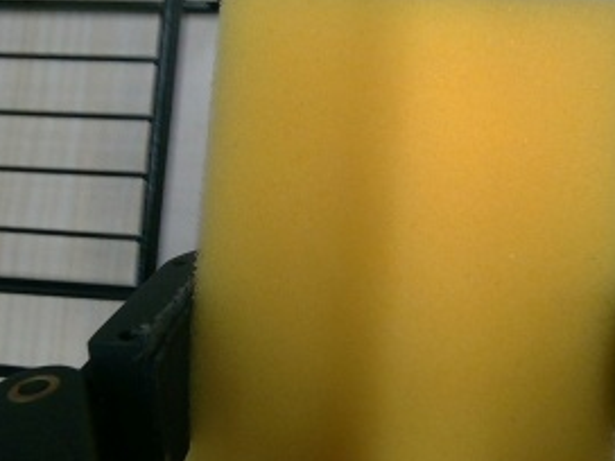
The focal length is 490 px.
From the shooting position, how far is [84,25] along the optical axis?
194mm

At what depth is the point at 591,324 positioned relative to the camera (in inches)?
2.73

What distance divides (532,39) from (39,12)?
19.3 cm

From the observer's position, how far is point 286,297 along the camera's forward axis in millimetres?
72

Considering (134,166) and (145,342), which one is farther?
(134,166)

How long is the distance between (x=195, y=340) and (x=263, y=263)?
17mm

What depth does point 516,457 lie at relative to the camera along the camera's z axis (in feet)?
0.228

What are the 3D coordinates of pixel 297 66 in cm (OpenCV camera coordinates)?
(-0.1, -2.3, 7.1)

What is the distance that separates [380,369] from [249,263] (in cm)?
2.5

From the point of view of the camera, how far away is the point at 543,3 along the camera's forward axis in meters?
0.069

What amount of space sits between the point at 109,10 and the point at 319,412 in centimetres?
18.0

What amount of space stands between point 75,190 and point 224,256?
0.136 metres

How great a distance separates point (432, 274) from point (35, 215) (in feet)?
0.552

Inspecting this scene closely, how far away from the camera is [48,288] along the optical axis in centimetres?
18.5

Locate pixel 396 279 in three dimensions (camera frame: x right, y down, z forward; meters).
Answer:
(0.013, 0.007, 0.070)

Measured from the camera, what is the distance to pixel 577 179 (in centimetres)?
6.9

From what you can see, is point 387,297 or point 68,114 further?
point 68,114

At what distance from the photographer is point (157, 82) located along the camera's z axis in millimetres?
165

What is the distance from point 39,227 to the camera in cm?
18.9

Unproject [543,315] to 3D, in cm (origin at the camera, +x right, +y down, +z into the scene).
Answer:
(3.5, 1.3, 6.9)
